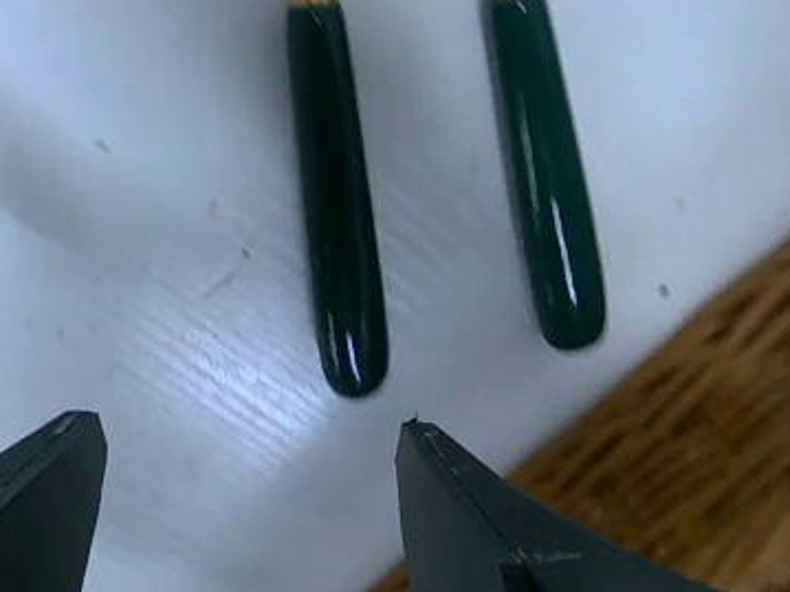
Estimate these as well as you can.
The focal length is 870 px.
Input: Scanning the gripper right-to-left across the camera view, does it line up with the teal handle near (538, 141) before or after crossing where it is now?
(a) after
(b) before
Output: b
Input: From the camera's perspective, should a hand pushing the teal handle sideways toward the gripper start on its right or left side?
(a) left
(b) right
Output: b
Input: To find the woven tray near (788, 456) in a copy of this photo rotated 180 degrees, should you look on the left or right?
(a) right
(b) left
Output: b
